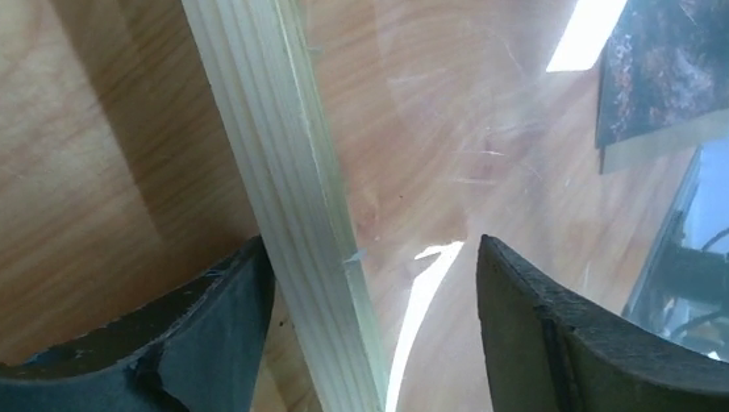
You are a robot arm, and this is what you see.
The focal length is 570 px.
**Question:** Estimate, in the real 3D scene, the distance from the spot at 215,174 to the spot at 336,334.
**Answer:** 5.0 centimeters

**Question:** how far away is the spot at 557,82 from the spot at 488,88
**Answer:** 8.8 centimeters

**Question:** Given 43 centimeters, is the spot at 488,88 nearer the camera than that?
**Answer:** yes

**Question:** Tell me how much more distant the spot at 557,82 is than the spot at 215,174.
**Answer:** 17.9 centimeters

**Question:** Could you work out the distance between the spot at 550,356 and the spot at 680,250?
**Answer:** 71.8 centimeters

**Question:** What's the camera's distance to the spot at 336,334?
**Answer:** 14.5 centimeters

